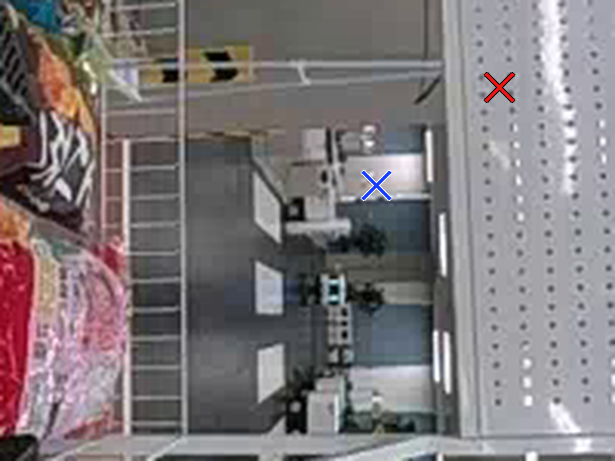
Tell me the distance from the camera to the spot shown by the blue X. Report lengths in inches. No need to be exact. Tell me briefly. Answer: Looks like 248 in.
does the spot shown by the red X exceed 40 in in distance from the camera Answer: No.
